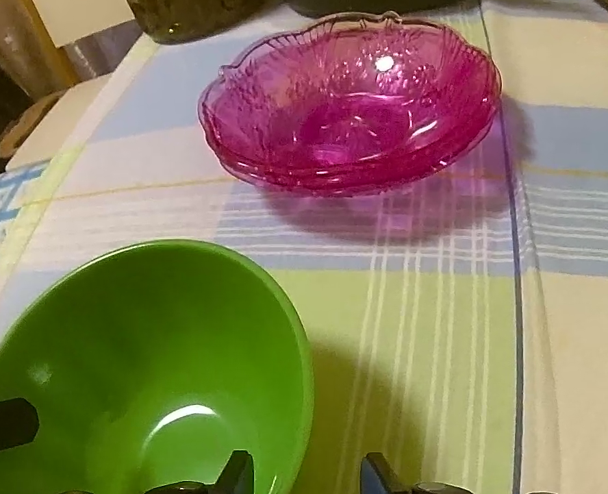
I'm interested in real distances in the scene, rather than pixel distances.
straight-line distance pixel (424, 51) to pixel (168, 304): 22.4 cm
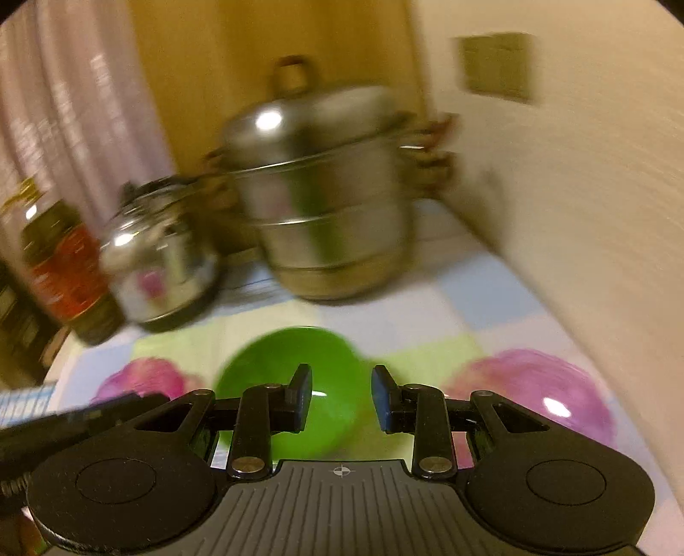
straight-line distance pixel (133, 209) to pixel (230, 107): 23.2 cm
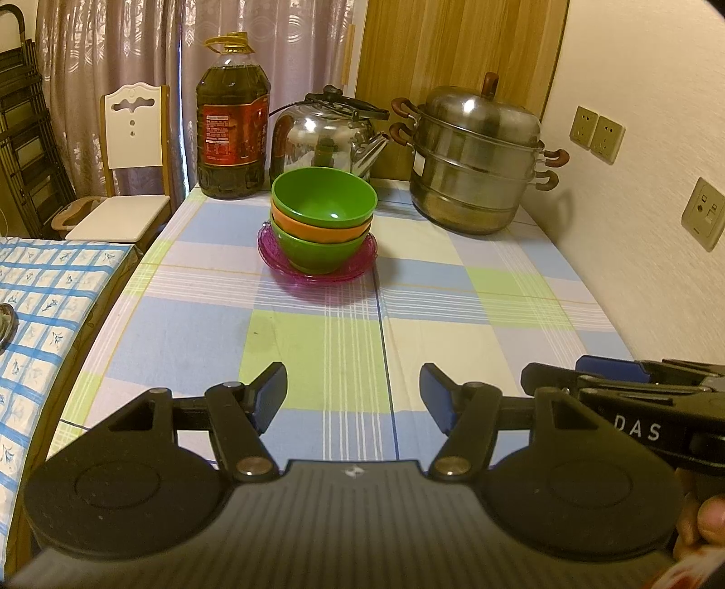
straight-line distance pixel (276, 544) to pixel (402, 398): 33.8 cm
